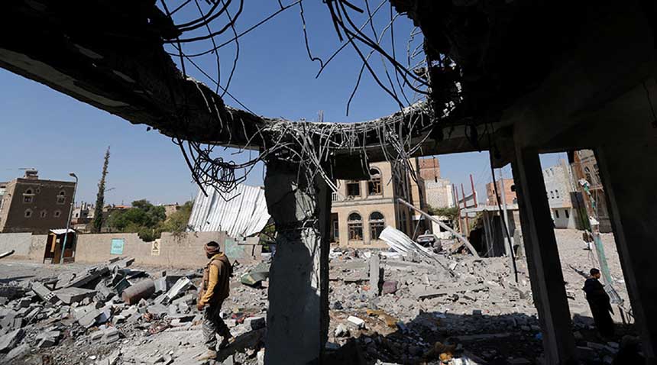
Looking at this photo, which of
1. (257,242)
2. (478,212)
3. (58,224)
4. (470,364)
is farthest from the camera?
(58,224)

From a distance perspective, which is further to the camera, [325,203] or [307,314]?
[325,203]

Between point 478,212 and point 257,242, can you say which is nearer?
point 257,242

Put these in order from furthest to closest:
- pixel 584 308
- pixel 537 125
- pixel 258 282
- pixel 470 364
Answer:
pixel 258 282
pixel 584 308
pixel 470 364
pixel 537 125

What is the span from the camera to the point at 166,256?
15500 mm

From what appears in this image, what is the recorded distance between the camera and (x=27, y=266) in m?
17.2

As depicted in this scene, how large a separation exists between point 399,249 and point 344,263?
157 inches

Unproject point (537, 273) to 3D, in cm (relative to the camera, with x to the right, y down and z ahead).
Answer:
(277, 121, 356)

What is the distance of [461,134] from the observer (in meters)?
3.72

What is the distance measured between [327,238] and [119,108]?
3.52 meters

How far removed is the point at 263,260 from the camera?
46.2 feet

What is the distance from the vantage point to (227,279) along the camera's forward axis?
4.90 m

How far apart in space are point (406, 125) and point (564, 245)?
2082 centimetres

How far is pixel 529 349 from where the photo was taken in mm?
4711

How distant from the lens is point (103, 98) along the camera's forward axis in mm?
2119

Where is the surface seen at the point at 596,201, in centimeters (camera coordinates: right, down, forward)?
(1599, 116, 1600)

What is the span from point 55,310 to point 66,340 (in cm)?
235

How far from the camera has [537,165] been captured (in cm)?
374

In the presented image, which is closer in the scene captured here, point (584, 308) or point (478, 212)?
point (584, 308)

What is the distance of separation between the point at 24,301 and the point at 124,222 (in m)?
29.3

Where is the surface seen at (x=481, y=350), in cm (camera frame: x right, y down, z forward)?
(269, 296, 470)

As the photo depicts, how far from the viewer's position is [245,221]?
17359mm

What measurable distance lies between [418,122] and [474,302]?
674cm
